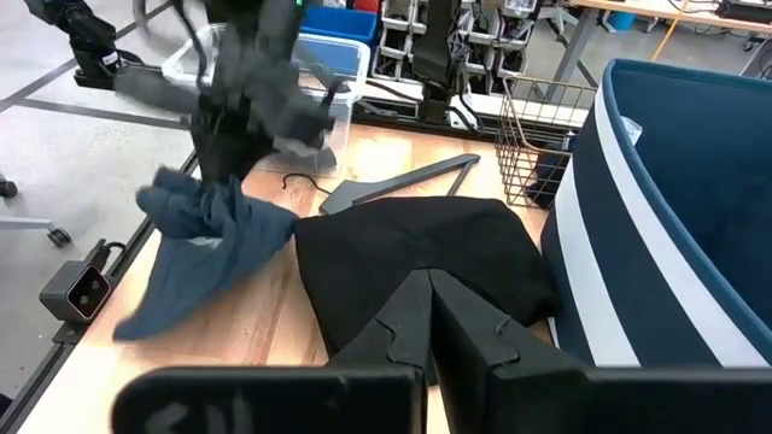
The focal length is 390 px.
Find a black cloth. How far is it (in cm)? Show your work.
Location: (460, 235)
Endpoints: (305, 285), (535, 249)
Apparent span = sqrt((535 - 305)^2 + (285 - 249)^2) = 233 px
True span ≈ 26.8 cm
Depth = focal length * true span / apparent span = 390 * 26.8 / 233 = 44.9 cm
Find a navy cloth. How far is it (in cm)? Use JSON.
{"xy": [226, 229], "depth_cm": 38.8}
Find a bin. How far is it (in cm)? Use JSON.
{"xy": [658, 233], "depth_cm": 24.0}
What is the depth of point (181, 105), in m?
0.290
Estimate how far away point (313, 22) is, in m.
2.444
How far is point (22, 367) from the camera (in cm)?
114.3
